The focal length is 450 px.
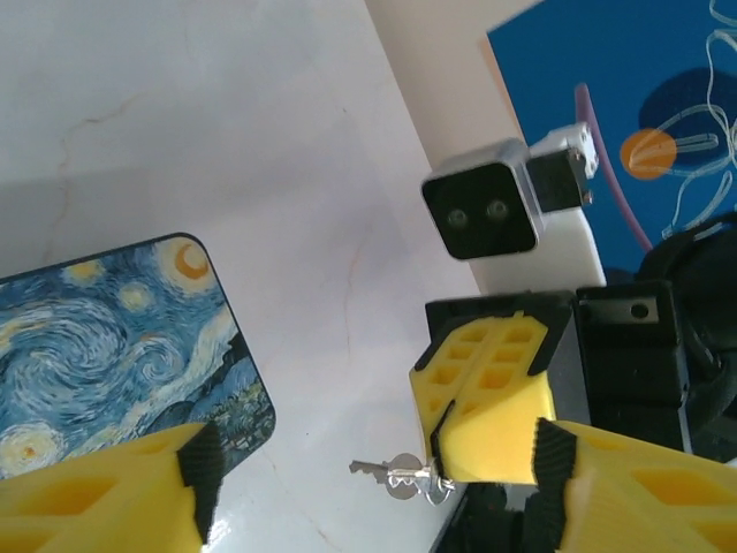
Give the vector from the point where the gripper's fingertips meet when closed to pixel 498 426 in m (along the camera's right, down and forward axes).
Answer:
(0.036, 0.009, 0.038)

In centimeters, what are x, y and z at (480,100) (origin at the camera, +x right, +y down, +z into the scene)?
(16.0, -25.1, 64.8)

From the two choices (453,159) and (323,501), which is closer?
(453,159)

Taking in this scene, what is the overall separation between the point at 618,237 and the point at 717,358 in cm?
44.7

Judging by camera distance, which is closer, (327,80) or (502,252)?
(502,252)

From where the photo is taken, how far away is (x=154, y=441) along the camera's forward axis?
0.269 feet

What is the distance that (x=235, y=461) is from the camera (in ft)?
0.794

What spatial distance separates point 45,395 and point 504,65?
2.084ft

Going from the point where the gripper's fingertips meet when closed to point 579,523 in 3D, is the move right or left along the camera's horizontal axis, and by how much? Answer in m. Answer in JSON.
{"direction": "right", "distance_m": 0.034}

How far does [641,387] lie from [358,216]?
14.62 inches

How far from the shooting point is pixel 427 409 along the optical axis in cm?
14.3

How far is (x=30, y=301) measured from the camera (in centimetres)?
18.7

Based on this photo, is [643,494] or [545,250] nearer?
[643,494]

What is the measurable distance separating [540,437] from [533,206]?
10.9 centimetres

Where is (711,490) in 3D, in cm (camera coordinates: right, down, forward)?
(5.0, 3.1, 6.5)

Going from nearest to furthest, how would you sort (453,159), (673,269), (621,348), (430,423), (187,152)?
(430,423), (621,348), (453,159), (673,269), (187,152)

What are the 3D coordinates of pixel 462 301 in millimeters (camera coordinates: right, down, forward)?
(42, 12, 207)

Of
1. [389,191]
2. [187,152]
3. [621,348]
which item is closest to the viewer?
[621,348]

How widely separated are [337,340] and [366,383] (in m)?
0.056

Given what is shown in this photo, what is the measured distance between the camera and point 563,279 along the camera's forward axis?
0.196 m

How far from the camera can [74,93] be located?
0.963 feet

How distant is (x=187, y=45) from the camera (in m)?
0.373

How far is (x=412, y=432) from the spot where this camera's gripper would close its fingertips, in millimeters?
421

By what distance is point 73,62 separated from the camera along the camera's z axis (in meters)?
0.298

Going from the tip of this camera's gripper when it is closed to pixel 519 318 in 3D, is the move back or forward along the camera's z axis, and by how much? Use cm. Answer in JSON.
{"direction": "forward", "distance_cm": 7.8}

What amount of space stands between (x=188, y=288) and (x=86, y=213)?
10.1 cm

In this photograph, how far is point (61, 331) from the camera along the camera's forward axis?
0.193 meters
